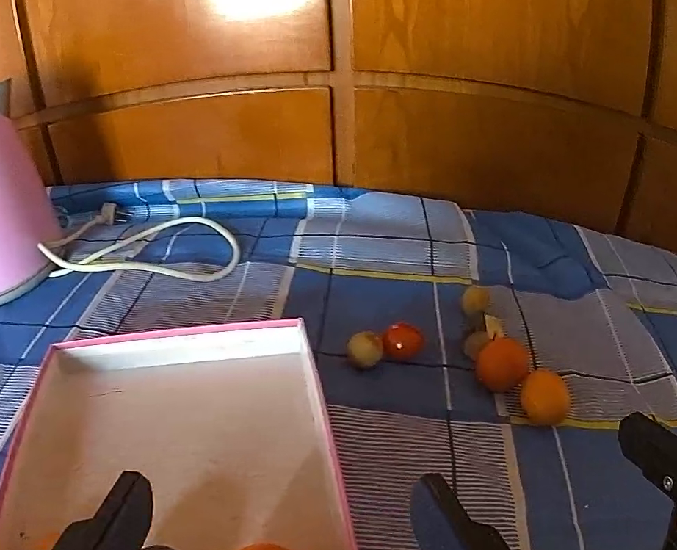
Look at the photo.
Which is the more faraway one, the spot at 200,350 or the spot at 522,105?
a: the spot at 522,105
b: the spot at 200,350
Answer: a
How far away from the viewer does the spot at 351,62 sit?
a: 0.78 metres
b: 0.46 metres
Answer: b
Quick one: depth of the spot at 364,530?
a: 0.43 metres
b: 0.21 metres
Answer: b
depth of the spot at 568,34 relative to the spot at 3,451, how much more
a: 0.10 metres
b: 0.19 metres
Answer: b
What depth would a depth sensor at the camera report for the spot at 518,237?
a: 0.87 metres
b: 0.25 metres
c: 0.47 metres
Answer: c
How far is the spot at 3,451 to the spot at 200,350?
a: 0.16 metres
b: 0.29 metres
Answer: a
Length of the straight line joining the spot at 518,237 and the spot at 568,34?
a: 0.36 metres
b: 0.51 metres
c: 0.72 metres
d: 0.25 metres
Answer: d
